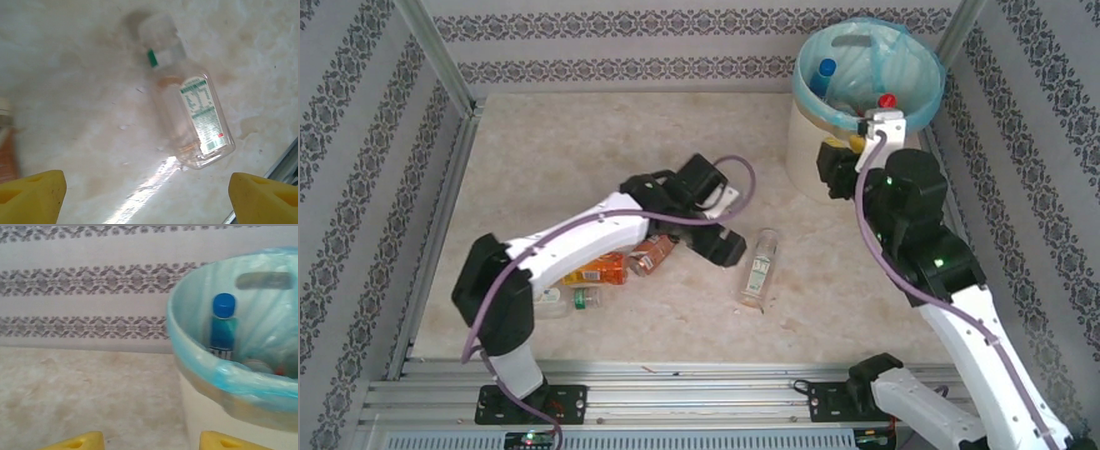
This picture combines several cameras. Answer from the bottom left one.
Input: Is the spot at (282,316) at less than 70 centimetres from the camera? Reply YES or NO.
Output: YES
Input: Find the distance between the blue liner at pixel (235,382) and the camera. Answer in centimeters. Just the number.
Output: 21.6
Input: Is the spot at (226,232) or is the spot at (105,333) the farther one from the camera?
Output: spot at (105,333)
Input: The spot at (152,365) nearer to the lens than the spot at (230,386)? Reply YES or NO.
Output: NO
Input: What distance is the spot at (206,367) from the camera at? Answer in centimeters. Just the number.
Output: 23.4
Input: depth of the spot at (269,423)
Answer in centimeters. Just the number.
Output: 22.4
